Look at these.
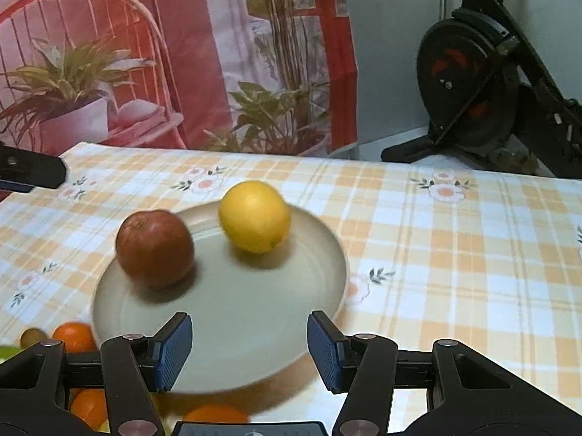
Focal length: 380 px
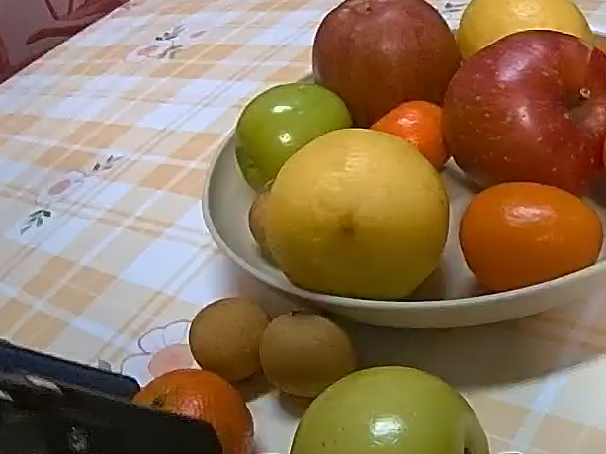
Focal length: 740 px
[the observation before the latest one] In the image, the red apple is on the left.
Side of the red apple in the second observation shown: right.
